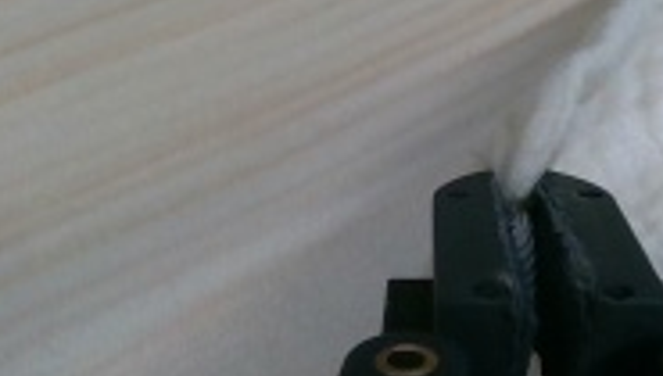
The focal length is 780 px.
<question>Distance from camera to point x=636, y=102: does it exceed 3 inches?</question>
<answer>Yep.</answer>
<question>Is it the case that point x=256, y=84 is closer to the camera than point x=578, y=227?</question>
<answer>Nope.</answer>
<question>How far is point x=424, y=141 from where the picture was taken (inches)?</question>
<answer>Approximately 5.9 inches.</answer>
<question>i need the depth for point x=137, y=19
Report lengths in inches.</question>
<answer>Approximately 6.5 inches.</answer>
